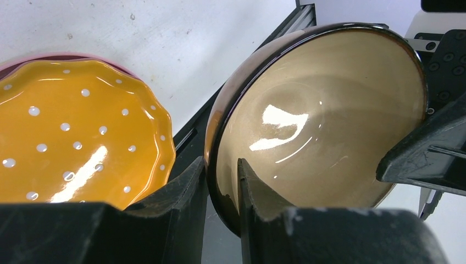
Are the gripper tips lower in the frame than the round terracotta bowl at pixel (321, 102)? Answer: Yes.
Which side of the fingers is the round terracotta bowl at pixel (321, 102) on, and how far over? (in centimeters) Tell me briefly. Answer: 6.4 cm to the right or so.
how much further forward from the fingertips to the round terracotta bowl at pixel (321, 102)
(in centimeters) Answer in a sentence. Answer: I'd say 3.5 cm.
